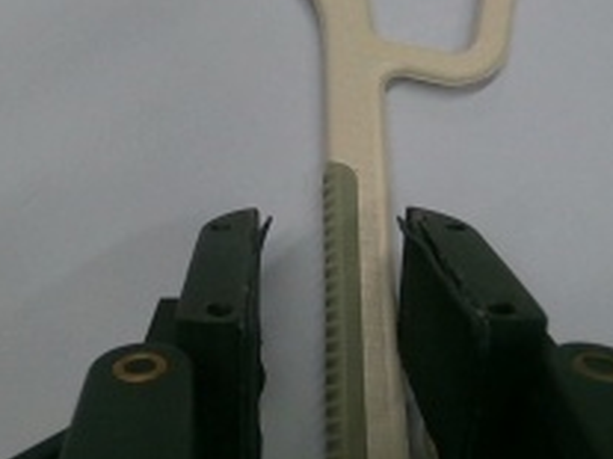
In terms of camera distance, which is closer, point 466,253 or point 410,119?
point 466,253

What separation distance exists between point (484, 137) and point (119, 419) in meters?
0.090

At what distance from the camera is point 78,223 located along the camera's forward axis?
0.370 feet

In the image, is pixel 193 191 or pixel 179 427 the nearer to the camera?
pixel 179 427

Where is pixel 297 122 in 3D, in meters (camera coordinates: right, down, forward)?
(-0.002, -0.020, 0.122)

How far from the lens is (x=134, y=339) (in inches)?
4.11

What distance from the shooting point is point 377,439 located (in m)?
0.088

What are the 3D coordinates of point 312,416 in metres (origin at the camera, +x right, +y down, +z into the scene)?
(0.001, 0.026, 0.090)

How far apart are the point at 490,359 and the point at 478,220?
0.121 ft

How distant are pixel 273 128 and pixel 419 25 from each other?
38mm

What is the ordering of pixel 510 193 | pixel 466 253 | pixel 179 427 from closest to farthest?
pixel 179 427
pixel 466 253
pixel 510 193

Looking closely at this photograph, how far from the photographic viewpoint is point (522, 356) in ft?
0.233

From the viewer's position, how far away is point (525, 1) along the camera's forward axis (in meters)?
0.136

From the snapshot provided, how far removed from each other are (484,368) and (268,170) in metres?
0.060

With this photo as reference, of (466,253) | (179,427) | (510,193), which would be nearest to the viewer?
(179,427)

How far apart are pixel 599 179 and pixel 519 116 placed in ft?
0.061

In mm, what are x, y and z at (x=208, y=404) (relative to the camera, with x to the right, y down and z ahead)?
(-11, 19, 70)

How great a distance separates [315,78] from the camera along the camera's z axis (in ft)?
0.415

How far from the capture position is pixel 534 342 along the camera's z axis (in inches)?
2.78

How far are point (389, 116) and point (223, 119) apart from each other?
0.032 metres

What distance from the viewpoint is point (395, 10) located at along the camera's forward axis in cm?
13.3

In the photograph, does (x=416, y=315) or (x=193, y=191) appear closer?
(x=416, y=315)

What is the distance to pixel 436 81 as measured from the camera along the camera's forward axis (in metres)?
0.127
